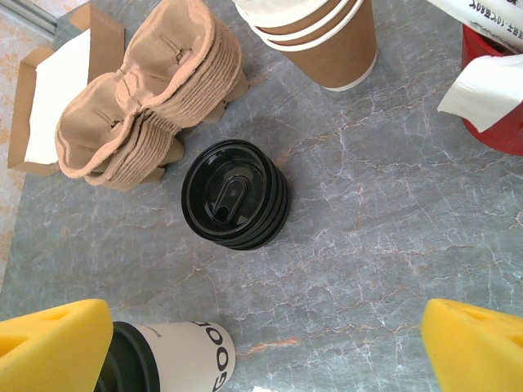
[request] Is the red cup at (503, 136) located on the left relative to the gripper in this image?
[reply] No.
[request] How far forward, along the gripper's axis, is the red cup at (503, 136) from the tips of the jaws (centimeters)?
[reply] 12.7
